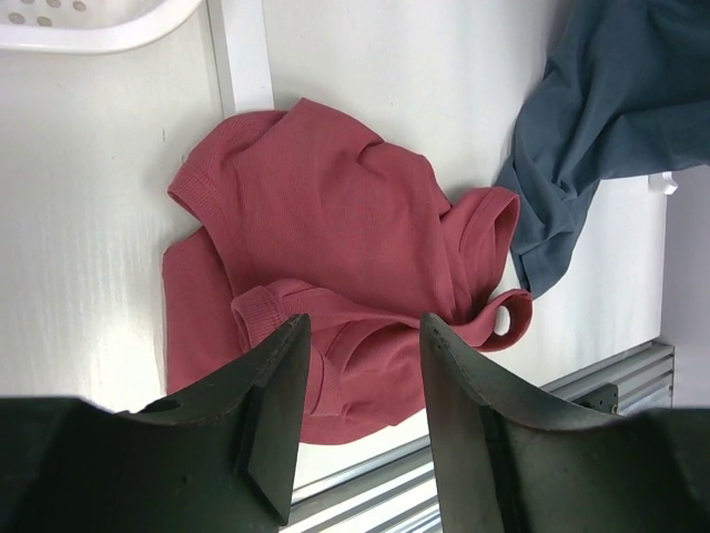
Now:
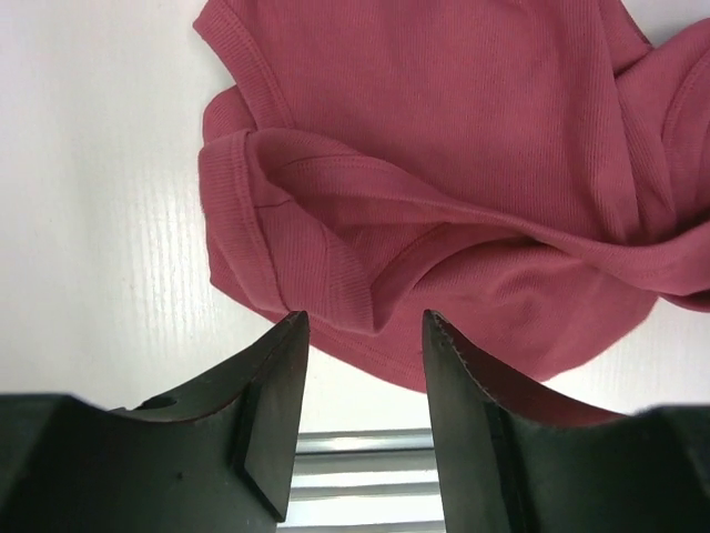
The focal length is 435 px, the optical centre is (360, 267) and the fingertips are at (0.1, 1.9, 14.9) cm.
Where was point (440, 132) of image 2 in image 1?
[348, 261]
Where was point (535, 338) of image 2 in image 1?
[410, 388]
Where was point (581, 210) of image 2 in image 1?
[428, 304]
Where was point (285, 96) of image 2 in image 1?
[246, 242]
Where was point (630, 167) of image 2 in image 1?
[450, 274]
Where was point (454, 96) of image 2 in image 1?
[354, 236]
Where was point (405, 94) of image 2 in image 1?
[326, 237]
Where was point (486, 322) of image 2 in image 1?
[382, 383]
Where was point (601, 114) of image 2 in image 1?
[437, 245]
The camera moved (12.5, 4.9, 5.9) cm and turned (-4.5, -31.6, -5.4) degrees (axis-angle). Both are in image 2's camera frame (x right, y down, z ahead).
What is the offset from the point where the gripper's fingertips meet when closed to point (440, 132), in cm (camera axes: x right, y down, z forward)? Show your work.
Match in image 1: (348, 261)
Lens distortion: small
Corrected for the turn = (348, 261) rotated by (4.5, 31.6, 5.4) degrees = (614, 234)
Shift in x = 614 - 440 = 174 px
Pixels from centre = 614 - 360 = 254 px
Depth = (focal length * move right - pixels from centre * move ahead) / shift = (435 * 12.5 - 254 * 5.9) / 174 = (5437.5 - 1498.6) / 174 = 3938.9 / 174 = 22.6 cm
Right of the camera = (x - centre x) * depth / focal length = (440 - 360) * 22.6 / 435 = 4.2 cm
Down from the camera = (y - centre y) * depth / focal length = (132 - 267) * 22.6 / 435 = -7.0 cm
Offset = (right, down, depth) - fingertips = (4.2, -7.0, 22.6) - (0.1, 1.9, 14.9) = (4.1, -8.9, 7.7) cm
Between the fingers? no
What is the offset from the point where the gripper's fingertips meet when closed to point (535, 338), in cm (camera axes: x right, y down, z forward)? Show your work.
Match in image 1: (410, 388)
Lens distortion: small
Corrected for the turn = (410, 388) rotated by (4.5, 31.6, 5.4) degrees = (682, 395)
Shift in x = 682 - 535 = 147 px
Pixels from centre = 682 - 360 = 322 px
Depth = (focal length * move right - pixels from centre * move ahead) / shift = (435 * 12.5 - 322 * 5.9) / 147 = (5437.5 - 1899.8) / 147 = 3537.7 / 147 = 24.1 cm
Right of the camera = (x - centre x) * depth / focal length = (535 - 360) * 24.1 / 435 = 9.7 cm
Down from the camera = (y - centre y) * depth / focal length = (338 - 267) * 24.1 / 435 = 3.9 cm
Offset = (right, down, depth) - fingertips = (9.7, 3.9, 24.1) - (0.1, 1.9, 14.9) = (9.6, 2.0, 9.2) cm
Between the fingers? no
